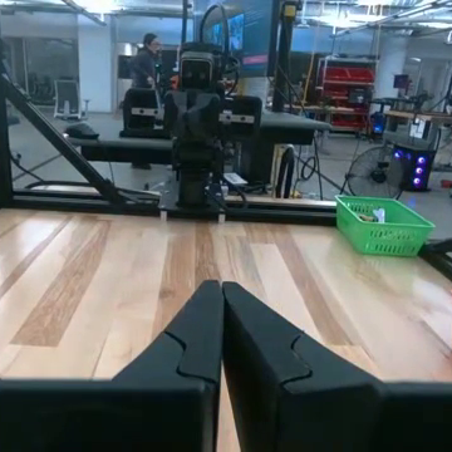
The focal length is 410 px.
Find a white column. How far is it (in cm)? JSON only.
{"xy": [396, 43], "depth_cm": 469.0}
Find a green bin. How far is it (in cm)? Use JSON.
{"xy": [396, 237], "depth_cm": 62.7}
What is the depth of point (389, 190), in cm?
416.5
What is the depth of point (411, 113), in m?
4.643
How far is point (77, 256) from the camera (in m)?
0.582
